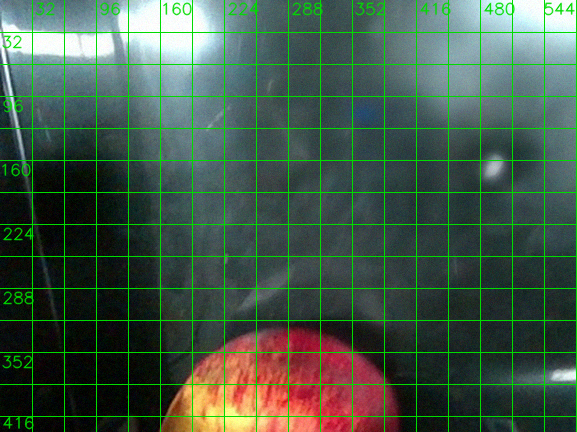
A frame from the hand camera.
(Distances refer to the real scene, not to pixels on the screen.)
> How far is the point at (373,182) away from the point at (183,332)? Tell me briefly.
82mm or so.
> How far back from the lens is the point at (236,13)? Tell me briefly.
Depth: 181mm.
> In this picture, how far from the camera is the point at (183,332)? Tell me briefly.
Depth: 206mm.
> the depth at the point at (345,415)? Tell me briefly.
About 141mm.
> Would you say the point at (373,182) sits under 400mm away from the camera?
yes
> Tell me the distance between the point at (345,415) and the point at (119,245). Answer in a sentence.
They're about 100mm apart.
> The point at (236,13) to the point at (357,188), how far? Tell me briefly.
Roughly 64mm in a straight line.
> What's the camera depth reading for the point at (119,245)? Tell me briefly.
About 202mm.
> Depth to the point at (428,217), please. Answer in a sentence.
I'd estimate 184mm.
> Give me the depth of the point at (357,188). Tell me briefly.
Around 185mm.
